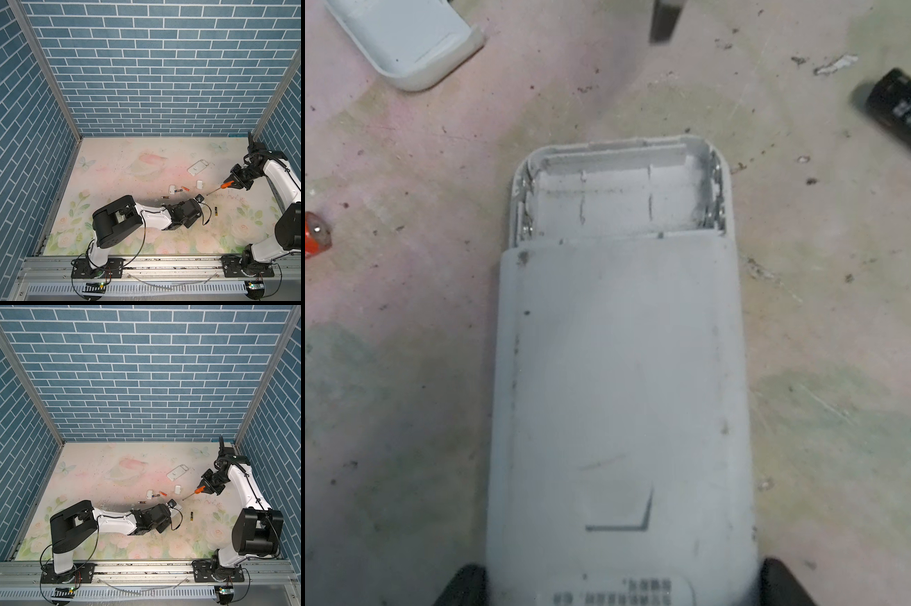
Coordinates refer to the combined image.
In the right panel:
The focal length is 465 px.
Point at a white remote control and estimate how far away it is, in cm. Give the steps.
Location: (618, 400)
Opposite edges: (491, 415), (748, 413)
Apparent size = √((748 - 491)² + (415 - 413)²) = 257 px
Actual size ≈ 5.2 cm
Distance from the camera = focal length · actual size / apparent size = 465 · 5.2 / 257 = 9.4 cm
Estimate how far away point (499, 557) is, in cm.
8.9
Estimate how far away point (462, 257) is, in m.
0.126
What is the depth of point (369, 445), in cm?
11.7
